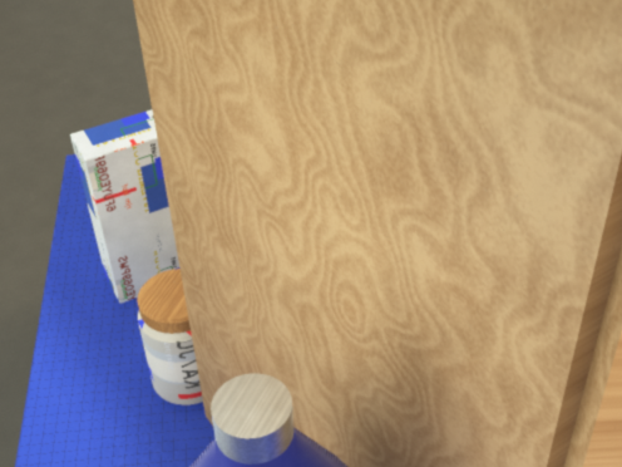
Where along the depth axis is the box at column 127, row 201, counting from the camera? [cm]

76.1 cm

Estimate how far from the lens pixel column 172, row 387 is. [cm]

72.0 cm

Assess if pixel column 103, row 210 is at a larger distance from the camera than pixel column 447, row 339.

Yes

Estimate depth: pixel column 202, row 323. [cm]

63.2 cm

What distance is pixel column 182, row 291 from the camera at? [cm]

69.4 cm

